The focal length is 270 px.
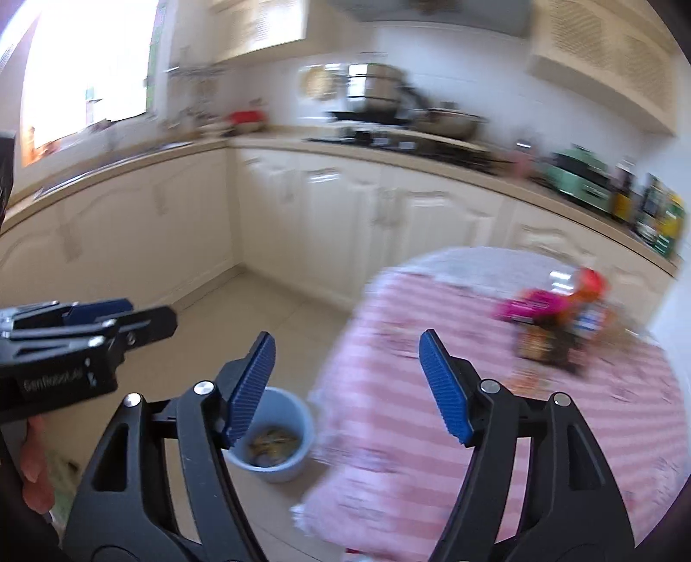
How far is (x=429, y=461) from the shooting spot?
145 mm

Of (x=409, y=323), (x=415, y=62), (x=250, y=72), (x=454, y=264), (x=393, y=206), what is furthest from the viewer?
(x=250, y=72)

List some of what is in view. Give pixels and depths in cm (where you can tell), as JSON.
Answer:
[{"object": "green appliance", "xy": [579, 173]}, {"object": "pink striped cloth", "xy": [414, 447], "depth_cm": 15.6}, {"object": "light blue bin", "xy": [277, 437], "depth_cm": 67.4}]

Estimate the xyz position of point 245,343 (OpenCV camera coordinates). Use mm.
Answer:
(-443, 327, 1075)

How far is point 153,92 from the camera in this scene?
1.027m

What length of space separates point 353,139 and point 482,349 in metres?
0.980

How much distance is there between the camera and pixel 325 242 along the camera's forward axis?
3.517 feet

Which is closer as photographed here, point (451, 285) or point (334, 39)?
point (451, 285)

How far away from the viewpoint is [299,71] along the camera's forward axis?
1311 millimetres

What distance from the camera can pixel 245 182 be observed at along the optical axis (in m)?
1.153

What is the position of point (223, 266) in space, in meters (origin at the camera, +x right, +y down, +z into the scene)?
(-0.669, -0.014, 1.341)

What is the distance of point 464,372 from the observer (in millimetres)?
82

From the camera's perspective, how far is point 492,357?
9.11 inches

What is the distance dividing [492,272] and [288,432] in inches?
27.59

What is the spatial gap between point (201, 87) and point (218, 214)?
948mm

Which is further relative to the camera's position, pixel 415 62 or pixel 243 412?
pixel 415 62

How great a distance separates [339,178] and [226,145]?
0.632 metres

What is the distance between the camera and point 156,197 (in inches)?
33.76
